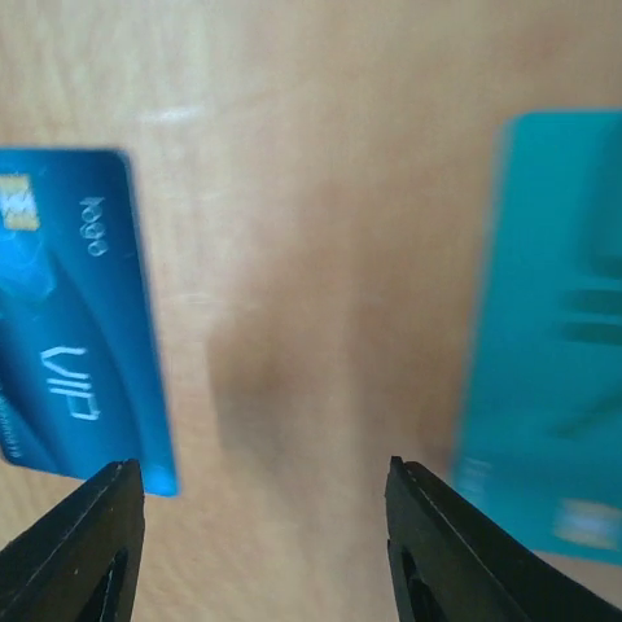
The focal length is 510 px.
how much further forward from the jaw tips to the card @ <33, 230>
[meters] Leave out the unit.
0.031
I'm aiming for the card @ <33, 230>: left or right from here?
left
